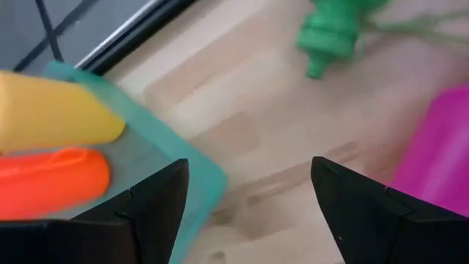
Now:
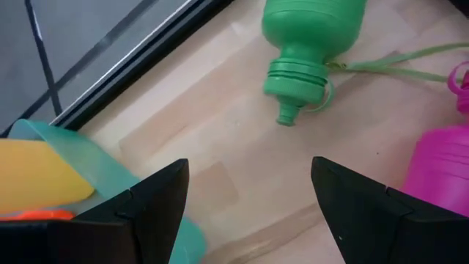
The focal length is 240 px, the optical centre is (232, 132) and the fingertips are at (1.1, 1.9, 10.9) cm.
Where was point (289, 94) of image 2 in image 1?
[320, 48]
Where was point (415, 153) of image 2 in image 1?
[428, 111]
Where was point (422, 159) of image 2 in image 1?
[435, 117]
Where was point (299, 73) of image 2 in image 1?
[332, 28]
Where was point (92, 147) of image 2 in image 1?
[119, 92]
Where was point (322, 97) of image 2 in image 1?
[352, 53]
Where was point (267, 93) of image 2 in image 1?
[298, 46]
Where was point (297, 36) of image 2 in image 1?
out of view
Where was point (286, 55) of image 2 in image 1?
[322, 9]
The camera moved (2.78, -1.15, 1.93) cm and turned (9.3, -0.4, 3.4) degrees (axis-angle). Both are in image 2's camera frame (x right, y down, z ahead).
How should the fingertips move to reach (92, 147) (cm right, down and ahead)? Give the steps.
Same point in image 1: (119, 92)
Lens distortion: small
Corrected for the turn = (119, 92) rotated by (-9.3, 0.4, -3.4) degrees = (121, 138)
Shift in x = 121 - 92 = 29 px
Pixels from centre = 121 - 232 = -111 px
Depth = (focal length × move right - pixels from centre × move ahead) / shift = (240 × 2.78 - (-111) × 1.93) / 29 = (667.2 - (-214.23)) / 29 = 881.43 / 29 = 30.4 cm
Right of the camera ≈ -18.0 cm
Down from the camera ≈ 1.9 cm
Offset = (right, down, depth) - fingertips = (-18.0, 1.9, 30.4) - (1.1, 1.9, 10.9) = (-19.1, 0.0, 19.5) cm
Between the fingers? no
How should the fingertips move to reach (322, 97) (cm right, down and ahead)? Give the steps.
Same point in image 1: (352, 53)
Lens distortion: small
Corrected for the turn = (352, 53) rotated by (-9.3, 0.4, -3.4) degrees = (346, 87)
Shift in x = 346 - 322 = 24 px
Pixels from centre = 346 - 232 = 114 px
Depth = (focal length × move right - pixels from centre × move ahead) / shift = (240 × 2.78 - 114 × 1.93) / 24 = (667.2 - 220.02) / 24 = 447.18 / 24 = 18.6 cm
Right of the camera = (x - centre x) × depth / focal length = (322 - 232) × 18.6 / 240 = 7.0 cm
Down from the camera = (y - centre y) × depth / focal length = (97 - 132) × 18.6 / 240 = -2.7 cm
Offset = (right, down, depth) - fingertips = (7.0, -2.7, 18.6) - (1.1, 1.9, 10.9) = (5.9, -4.6, 7.7) cm
Between the fingers? no
